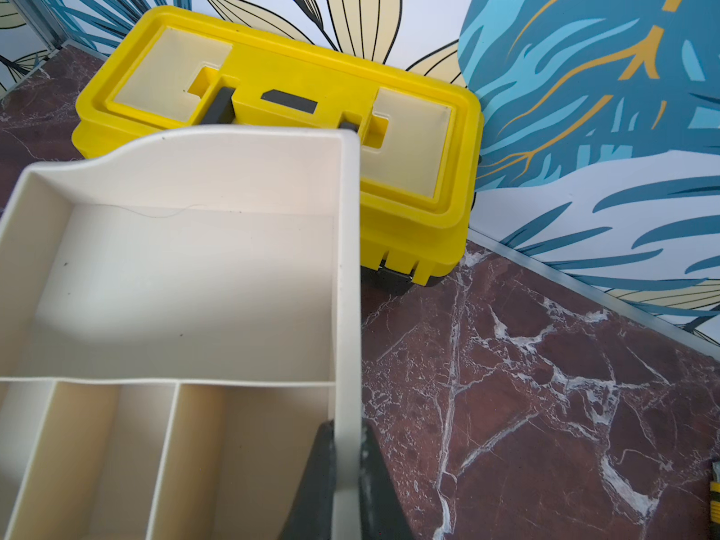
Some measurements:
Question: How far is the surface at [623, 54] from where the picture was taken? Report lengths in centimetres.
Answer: Around 24.5 cm.

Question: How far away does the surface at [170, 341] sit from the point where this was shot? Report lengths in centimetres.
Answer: It's about 13.9 cm away.

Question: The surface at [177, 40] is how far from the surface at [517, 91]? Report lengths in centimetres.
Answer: About 32.7 cm, straight-line.

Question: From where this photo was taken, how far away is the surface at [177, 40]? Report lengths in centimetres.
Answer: The surface at [177, 40] sits about 27.6 cm away.

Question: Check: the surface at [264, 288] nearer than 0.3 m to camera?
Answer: Yes

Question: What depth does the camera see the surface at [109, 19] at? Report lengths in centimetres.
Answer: Approximately 43.7 cm.

